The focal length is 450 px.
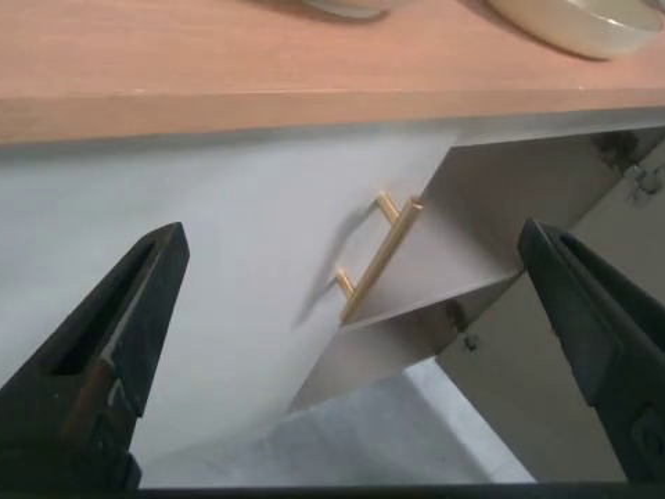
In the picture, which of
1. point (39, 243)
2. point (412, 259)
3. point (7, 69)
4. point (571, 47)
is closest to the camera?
point (7, 69)

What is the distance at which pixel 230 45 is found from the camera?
164 mm

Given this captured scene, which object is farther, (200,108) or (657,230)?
(657,230)

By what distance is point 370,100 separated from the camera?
178 mm

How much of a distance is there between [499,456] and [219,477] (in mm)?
599

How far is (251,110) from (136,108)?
1.46 inches

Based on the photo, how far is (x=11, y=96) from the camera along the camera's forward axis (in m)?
0.11

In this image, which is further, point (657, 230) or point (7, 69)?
point (657, 230)

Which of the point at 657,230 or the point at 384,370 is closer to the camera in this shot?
the point at 657,230

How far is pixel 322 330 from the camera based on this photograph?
47.3cm

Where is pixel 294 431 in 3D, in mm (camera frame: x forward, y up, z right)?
(845, -345, -73)

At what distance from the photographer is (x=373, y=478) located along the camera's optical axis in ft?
2.81

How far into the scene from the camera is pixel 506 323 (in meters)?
0.76

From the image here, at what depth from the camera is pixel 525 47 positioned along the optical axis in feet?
0.95

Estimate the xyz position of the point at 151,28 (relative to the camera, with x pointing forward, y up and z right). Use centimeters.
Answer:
(15.4, 7.7, -6.3)

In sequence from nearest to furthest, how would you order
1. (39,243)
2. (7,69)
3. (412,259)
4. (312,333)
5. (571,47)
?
(7,69), (39,243), (571,47), (312,333), (412,259)

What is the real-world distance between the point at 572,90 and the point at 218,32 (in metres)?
0.20

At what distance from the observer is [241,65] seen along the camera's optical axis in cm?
15.5

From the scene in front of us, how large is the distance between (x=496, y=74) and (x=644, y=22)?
224mm

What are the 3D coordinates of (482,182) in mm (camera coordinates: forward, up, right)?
(756, 112, 250)

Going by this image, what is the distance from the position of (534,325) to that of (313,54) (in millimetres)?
660

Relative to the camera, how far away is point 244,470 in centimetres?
77.2

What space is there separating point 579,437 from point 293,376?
1.595ft
